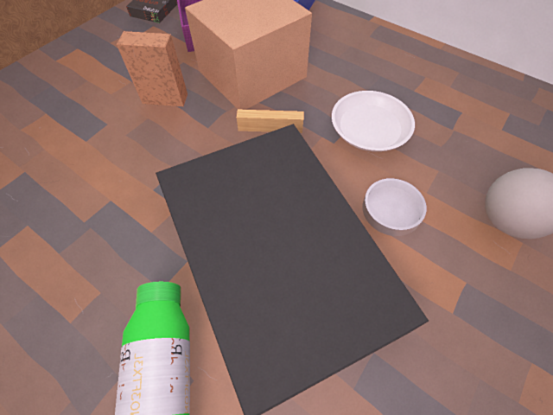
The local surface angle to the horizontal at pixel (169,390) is 41 degrees.
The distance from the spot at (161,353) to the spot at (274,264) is 8.9 cm.
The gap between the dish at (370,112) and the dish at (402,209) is 3.2 cm.
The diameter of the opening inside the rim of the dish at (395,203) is 4.8 cm.
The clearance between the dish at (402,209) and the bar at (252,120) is 9.4 cm.
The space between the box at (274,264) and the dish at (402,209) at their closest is 2.4 cm.
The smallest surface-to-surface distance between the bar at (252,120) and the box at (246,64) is 1.5 cm.
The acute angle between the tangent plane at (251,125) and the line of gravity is 0 degrees.
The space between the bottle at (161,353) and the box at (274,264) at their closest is 1.2 cm.
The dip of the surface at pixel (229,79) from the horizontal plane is 90 degrees.
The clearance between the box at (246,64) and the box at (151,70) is 3.0 cm.
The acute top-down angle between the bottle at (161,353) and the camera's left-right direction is 83 degrees.
